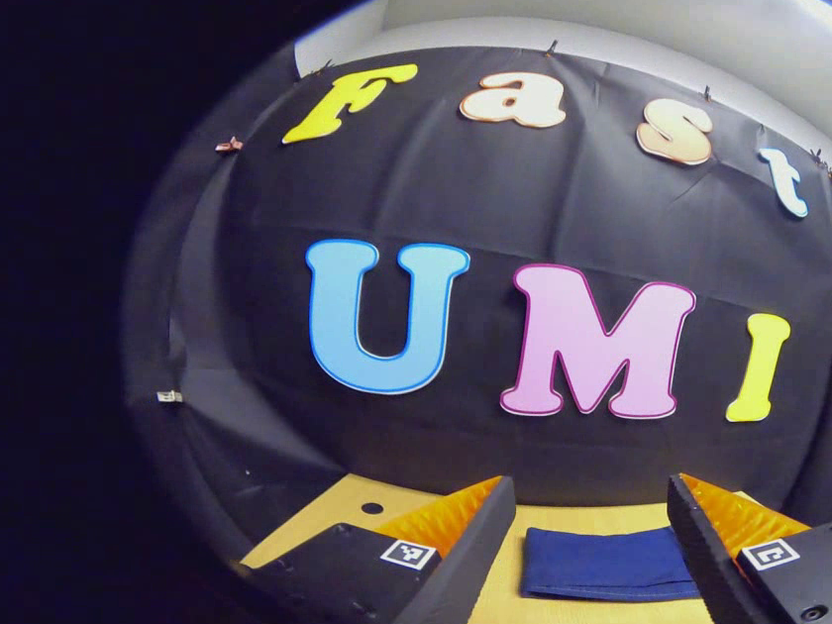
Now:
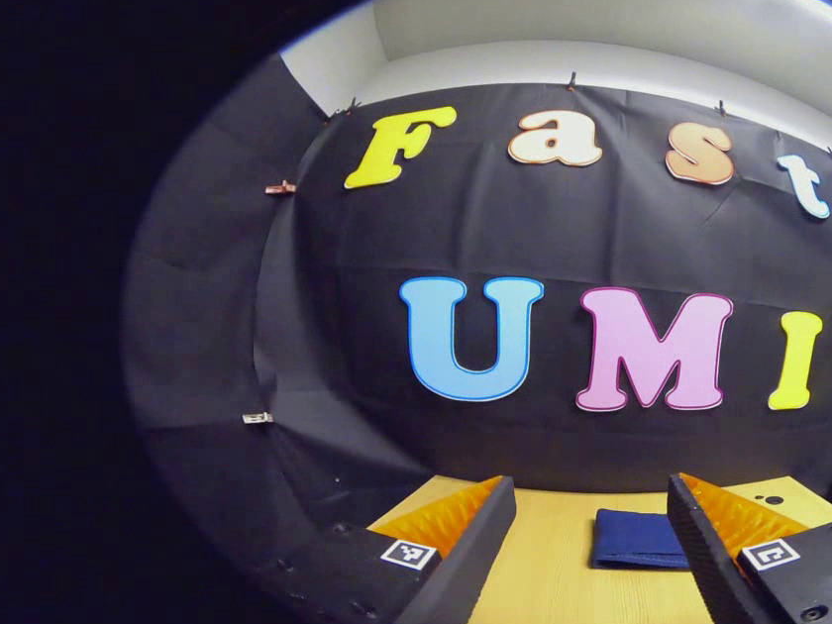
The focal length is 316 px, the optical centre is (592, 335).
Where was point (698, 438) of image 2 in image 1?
[644, 451]
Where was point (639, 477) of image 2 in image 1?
[574, 494]
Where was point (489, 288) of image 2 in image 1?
[405, 256]
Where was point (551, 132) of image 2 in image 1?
[512, 91]
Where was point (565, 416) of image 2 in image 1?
[486, 418]
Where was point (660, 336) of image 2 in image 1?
[607, 328]
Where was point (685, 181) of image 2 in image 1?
[656, 157]
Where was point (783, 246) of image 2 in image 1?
[756, 240]
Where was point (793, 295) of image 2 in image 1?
[762, 295]
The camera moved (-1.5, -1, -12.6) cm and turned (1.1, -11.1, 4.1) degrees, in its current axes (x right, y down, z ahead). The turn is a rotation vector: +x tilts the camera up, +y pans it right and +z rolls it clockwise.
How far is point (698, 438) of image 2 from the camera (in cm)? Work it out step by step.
In image 1: (644, 451)
Lens distortion: too large to triangulate
Depth ≈ 71.6 cm
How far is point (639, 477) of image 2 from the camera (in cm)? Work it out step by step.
In image 1: (574, 494)
Lens distortion: too large to triangulate
Depth ≈ 74.0 cm
